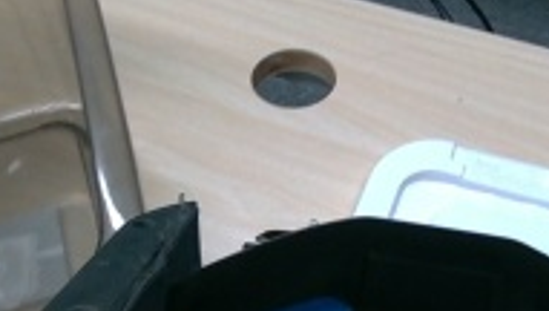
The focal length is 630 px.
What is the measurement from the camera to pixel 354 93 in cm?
36.0

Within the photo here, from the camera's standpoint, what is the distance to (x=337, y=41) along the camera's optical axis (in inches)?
15.31

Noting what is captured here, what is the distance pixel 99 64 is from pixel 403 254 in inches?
5.53

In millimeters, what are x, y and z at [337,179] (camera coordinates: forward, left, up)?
(321, -33, -13)

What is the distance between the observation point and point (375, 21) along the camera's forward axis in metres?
0.399

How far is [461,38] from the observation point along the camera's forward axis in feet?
1.264

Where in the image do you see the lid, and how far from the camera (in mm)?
[490,194], 306 mm

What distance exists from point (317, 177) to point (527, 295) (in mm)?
255

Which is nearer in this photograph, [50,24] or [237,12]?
[50,24]

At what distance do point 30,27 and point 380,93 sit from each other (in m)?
0.185

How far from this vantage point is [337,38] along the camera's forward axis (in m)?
0.390

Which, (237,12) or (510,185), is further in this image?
(237,12)

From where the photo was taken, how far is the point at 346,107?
0.353 metres

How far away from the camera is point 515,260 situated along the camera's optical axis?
6.8 cm

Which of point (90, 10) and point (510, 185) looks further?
point (510, 185)

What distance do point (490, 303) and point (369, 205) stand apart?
23.0 centimetres

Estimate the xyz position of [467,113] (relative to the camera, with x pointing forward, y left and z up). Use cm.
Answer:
(34.5, -10.9, 2.4)

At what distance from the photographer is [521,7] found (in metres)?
1.352
